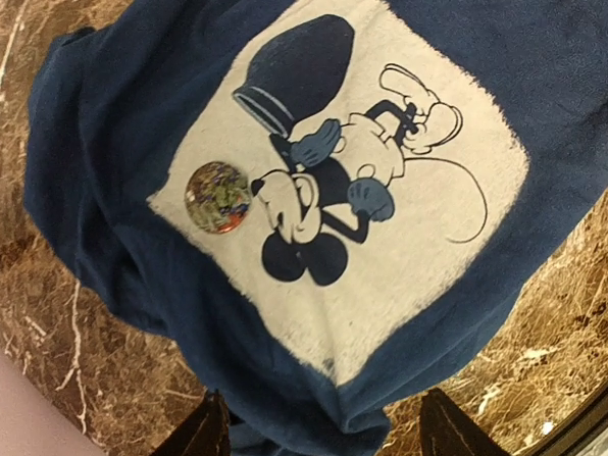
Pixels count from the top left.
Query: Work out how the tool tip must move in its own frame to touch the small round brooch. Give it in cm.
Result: 6.3 left, 1.8 up and 13.1 forward
